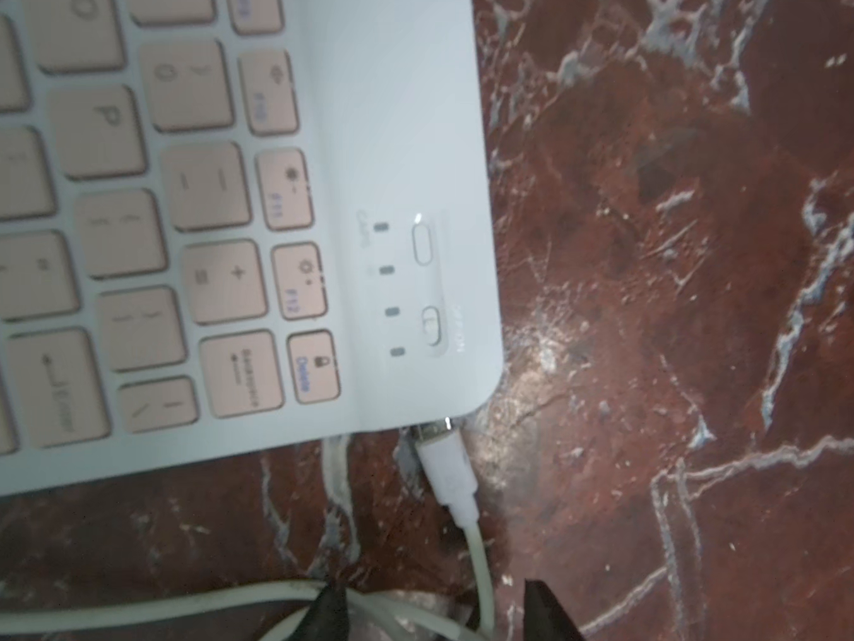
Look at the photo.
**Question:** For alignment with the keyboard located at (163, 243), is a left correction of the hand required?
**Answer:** yes

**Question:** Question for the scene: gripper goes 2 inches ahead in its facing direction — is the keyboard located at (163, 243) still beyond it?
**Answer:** no

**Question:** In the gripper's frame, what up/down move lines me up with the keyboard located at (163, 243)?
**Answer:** up: 2.7 inches

